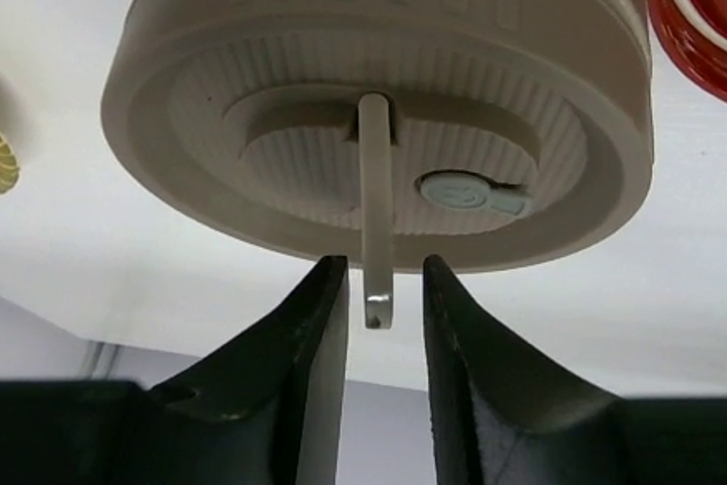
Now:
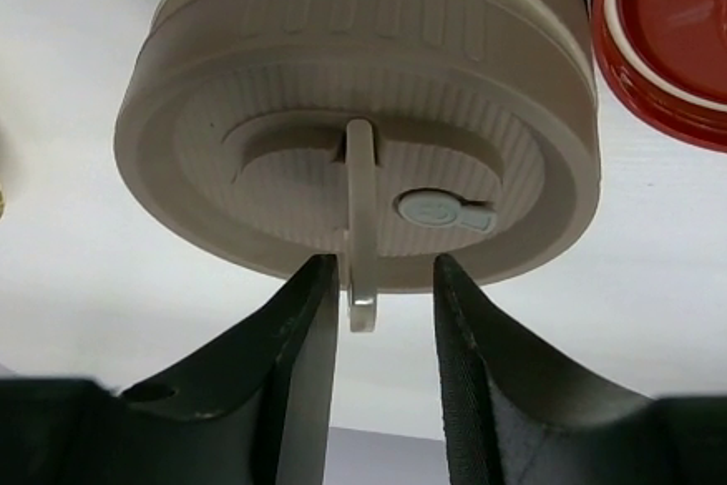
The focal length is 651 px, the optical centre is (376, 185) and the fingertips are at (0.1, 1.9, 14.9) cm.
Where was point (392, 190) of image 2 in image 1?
[413, 170]
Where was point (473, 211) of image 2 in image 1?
[505, 195]
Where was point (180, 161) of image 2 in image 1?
[178, 137]
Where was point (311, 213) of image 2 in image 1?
[324, 192]
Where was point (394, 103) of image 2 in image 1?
[413, 76]
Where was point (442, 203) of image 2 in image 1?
[469, 186]
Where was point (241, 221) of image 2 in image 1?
[250, 199]
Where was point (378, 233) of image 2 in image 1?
[397, 215]
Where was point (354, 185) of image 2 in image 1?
[366, 171]
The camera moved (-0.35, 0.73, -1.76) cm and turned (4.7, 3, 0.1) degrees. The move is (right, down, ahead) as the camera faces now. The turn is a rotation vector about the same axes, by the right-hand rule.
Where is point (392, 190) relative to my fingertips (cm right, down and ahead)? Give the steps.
Match in image 1: (413, 170)
Lens distortion: small
With the camera's turn undone = (413, 170) rotated by (-4.7, -3, -0.1) degrees = (379, 223)
Shift in y = 223 - 190 = 33 px
Pixels from centre = 223 - 185 = 38 px
Depth = (focal length · move down - pixels from centre · move ahead) / shift = (651 · 0.73 - 38 · (-1.76)) / 33 = (475.23 - (-66.88)) / 33 = 542.11 / 33 = 16.4 cm
Right of the camera = (x - centre x) · depth / focal length = (392 - 376) · 16.4 / 651 = 0.4 cm
Down from the camera = (y - centre y) · depth / focal length = (190 - 185) · 16.4 / 651 = 0.1 cm
Offset = (right, down, depth) - fingertips = (0.4, 0.1, 16.4) - (0.1, 1.9, 14.9) = (0.3, -1.8, 1.5) cm
Is that point where the fingertips would close? no
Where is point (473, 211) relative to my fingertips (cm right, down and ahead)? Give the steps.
Match in image 1: (505, 195)
Lens distortion: small
With the camera's turn undone = (505, 195) rotated by (-4.7, -3, -0.1) degrees = (470, 248)
Shift in y = 248 - 211 = 37 px
Pixels from centre = 248 - 185 = 63 px
Depth = (focal length · move down - pixels from centre · move ahead) / shift = (651 · 0.73 - 63 · (-1.76)) / 37 = (475.23 - (-110.88)) / 37 = 586.11 / 37 = 15.8 cm
Right of the camera = (x - centre x) · depth / focal length = (473 - 376) · 15.8 / 651 = 2.4 cm
Down from the camera = (y - centre y) · depth / focal length = (211 - 185) · 15.8 / 651 = 0.6 cm
Offset = (right, down, depth) - fingertips = (2.4, 0.6, 15.8) - (0.1, 1.9, 14.9) = (2.3, -1.3, 0.9) cm
Is that point where the fingertips would close? no
